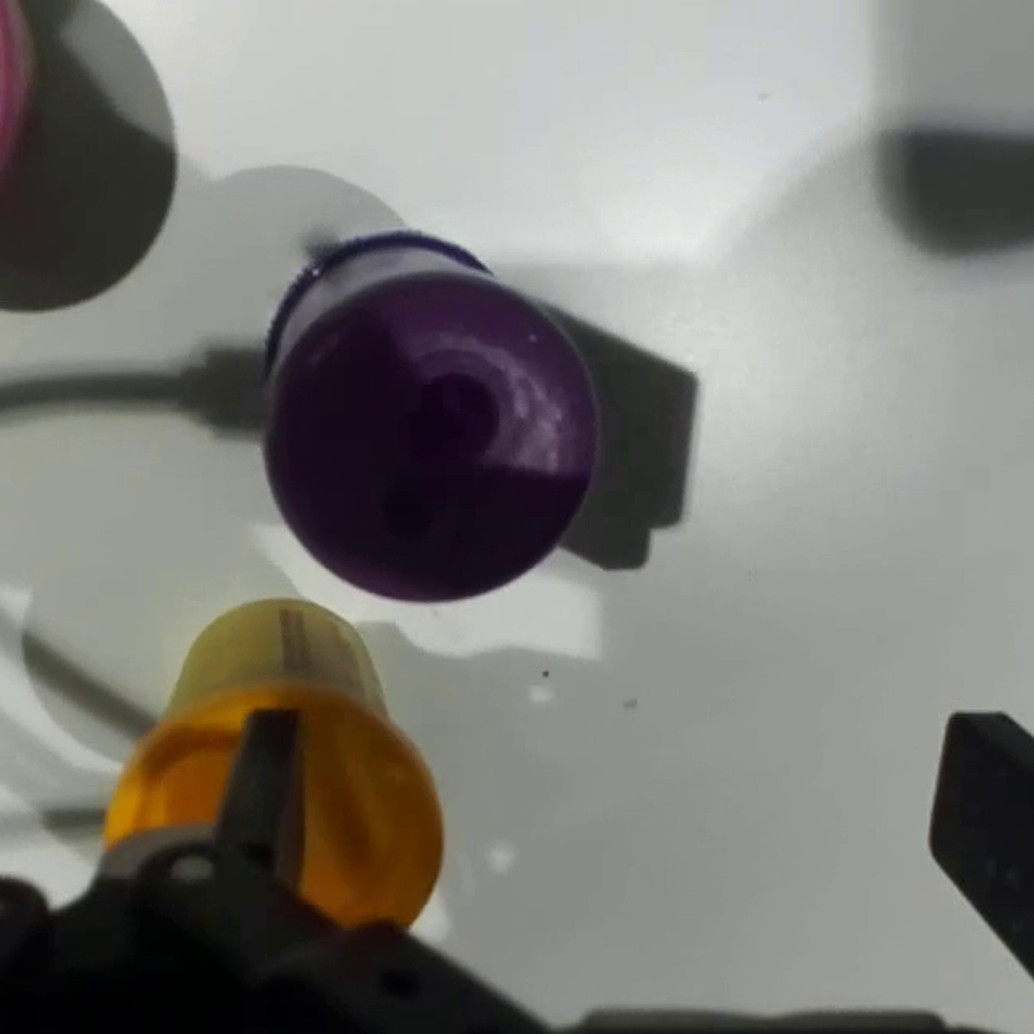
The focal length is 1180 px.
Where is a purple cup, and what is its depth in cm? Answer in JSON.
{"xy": [428, 437], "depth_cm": 15.5}
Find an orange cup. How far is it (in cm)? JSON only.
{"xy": [380, 808], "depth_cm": 18.1}
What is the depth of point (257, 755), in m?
0.140
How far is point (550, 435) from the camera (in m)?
0.156
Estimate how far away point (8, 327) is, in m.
0.202
